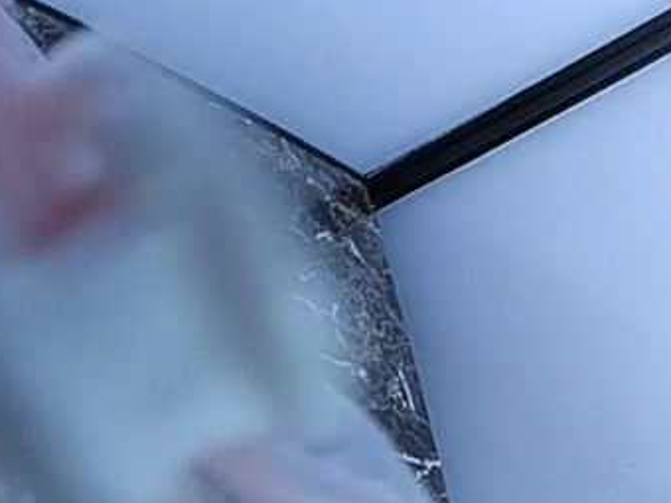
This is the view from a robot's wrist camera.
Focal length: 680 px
The spot at pixel (531, 139) sits 70.4 cm from the camera.
The distance separating the spot at pixel (344, 75) and the spot at pixel (105, 20) is roughly 22.3 cm.
The spot at pixel (269, 253) appears at a camera distance of 50.0 cm.
The camera sees the spot at pixel (289, 178) at a depth of 57.5 cm.
From the camera's viewpoint, the farther of the spot at pixel (429, 70) and the spot at pixel (105, 20) is the spot at pixel (429, 70).
The spot at pixel (344, 75) is at a depth of 59.7 cm.
From the spot at pixel (531, 139) to the spot at pixel (658, 432) it is 32.6 cm.
